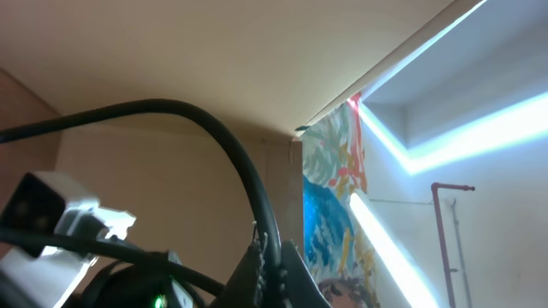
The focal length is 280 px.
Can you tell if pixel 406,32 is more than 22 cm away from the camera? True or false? True.
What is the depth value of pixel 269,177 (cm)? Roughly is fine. ~97 cm.
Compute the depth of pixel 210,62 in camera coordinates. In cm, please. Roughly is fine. ~53 cm.
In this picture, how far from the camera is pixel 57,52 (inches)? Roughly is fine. ~20 in.
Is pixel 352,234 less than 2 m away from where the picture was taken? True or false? False.
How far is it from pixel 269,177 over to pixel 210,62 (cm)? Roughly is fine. ~52 cm.
